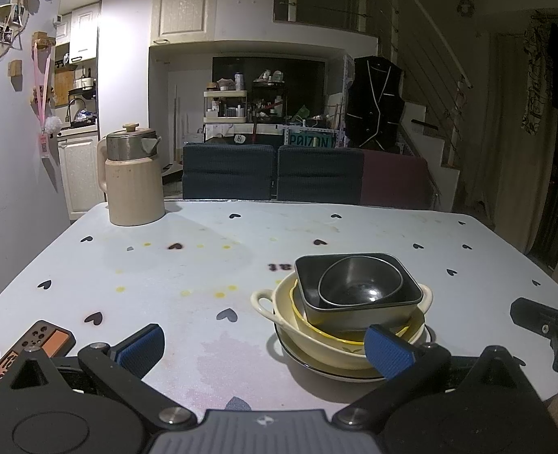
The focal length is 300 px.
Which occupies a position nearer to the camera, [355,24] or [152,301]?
[152,301]

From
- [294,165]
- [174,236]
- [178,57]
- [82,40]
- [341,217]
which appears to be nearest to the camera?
[174,236]

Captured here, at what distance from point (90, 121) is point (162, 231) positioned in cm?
203.3

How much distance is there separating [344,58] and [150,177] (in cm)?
185.6

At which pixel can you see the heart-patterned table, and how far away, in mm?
(184, 268), 482 mm

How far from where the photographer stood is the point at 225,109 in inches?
83.12

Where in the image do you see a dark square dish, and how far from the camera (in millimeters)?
(359,309), 284 millimeters

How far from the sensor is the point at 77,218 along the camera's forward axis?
2229 mm

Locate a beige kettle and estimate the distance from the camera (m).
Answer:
[131,179], 0.594 m

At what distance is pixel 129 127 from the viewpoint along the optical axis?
0.605m

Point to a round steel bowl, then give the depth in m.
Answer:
(361, 285), 0.340 m

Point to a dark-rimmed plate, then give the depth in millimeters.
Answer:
(306, 362), 286 millimeters

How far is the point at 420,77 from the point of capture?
1.950 metres

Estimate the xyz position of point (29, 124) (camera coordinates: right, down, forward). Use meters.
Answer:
(-0.937, -0.427, 0.827)

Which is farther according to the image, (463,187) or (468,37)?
(463,187)

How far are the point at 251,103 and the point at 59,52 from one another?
5.785ft

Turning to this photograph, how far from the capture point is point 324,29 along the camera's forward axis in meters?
1.780

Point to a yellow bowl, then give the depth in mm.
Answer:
[318, 327], 297 mm

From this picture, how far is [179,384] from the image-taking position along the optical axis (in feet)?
0.901

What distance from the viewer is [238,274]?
1.584 feet

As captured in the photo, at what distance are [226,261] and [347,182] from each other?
853 mm

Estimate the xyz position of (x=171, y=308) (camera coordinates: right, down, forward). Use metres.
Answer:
(-0.146, 0.110, 0.387)

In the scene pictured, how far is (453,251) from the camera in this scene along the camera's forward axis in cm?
61.8
